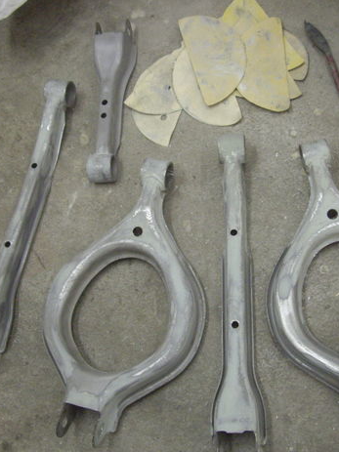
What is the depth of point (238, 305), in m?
0.780
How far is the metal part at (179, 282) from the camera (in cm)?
81.7
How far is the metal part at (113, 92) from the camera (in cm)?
93.5
